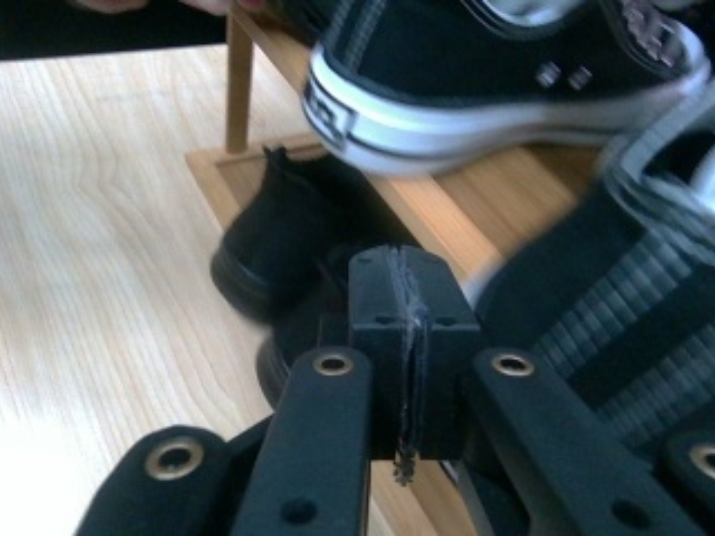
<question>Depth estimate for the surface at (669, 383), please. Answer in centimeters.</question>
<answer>around 15.0 cm</answer>
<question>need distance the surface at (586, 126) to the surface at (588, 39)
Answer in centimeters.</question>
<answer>around 4.1 cm</answer>
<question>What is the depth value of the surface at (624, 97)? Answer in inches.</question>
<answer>around 8.3 in</answer>
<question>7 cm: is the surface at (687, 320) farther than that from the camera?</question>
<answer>yes</answer>
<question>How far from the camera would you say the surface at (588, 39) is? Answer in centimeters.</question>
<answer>around 18.9 cm</answer>
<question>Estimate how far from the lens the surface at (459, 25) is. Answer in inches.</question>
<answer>around 6.6 in</answer>
